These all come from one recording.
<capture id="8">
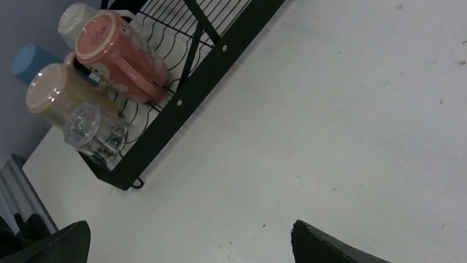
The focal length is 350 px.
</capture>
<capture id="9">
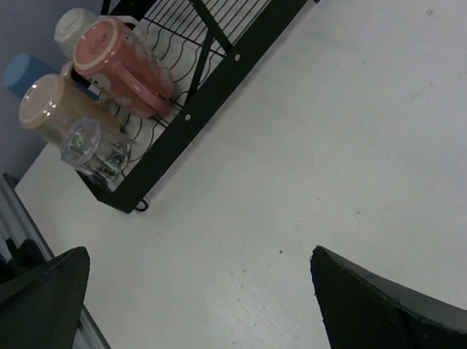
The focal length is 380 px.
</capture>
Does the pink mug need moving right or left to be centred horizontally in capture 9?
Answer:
Right
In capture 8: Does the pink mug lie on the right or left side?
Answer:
Left
